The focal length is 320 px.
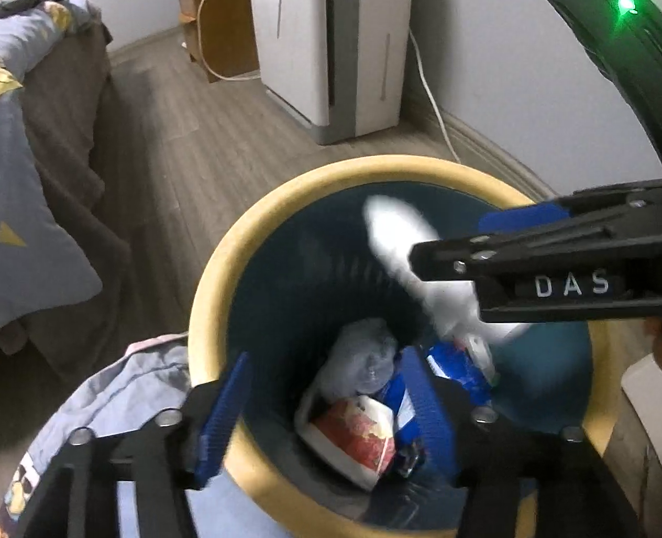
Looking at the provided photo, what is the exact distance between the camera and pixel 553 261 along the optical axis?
0.070 metres

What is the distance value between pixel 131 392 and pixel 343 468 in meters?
0.192

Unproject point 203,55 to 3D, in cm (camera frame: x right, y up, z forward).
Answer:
(-45.0, 76.1, 89.7)

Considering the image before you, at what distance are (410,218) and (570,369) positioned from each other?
0.564ft

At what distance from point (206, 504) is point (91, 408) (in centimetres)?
9.4

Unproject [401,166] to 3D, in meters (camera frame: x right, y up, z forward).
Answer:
(0.052, 0.076, 0.228)

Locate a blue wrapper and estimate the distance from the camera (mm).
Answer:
(454, 368), 272 mm

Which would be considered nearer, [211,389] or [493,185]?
[211,389]

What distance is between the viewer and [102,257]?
0.384m

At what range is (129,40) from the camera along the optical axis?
1750 mm

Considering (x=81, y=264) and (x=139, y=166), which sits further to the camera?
(x=139, y=166)

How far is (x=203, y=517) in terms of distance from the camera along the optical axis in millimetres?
117

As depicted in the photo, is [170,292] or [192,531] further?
[170,292]

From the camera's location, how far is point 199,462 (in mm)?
60

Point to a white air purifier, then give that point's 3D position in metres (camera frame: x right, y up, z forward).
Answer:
(333, 26), at (0.006, 0.454, 0.481)

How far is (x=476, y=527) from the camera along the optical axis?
0.134 ft

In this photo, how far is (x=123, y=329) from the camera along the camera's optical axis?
0.432 m

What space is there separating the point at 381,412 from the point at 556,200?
23.4cm

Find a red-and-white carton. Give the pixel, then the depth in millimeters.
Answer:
(354, 430), 274 millimeters

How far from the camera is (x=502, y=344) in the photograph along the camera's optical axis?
0.882ft
